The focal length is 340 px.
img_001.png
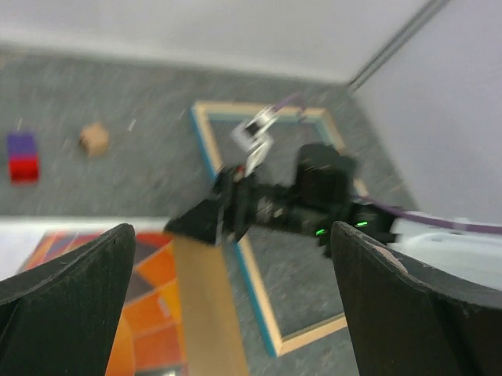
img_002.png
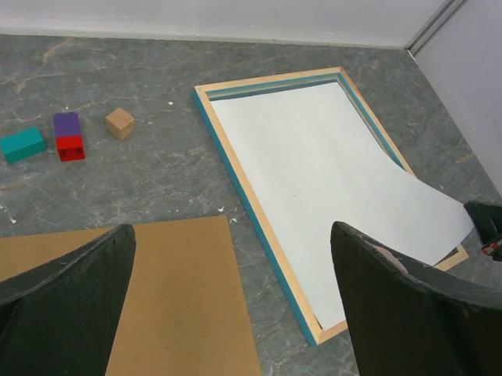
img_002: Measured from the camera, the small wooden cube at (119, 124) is 484 mm away.
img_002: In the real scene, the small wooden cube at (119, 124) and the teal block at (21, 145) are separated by 127 mm, point to point.
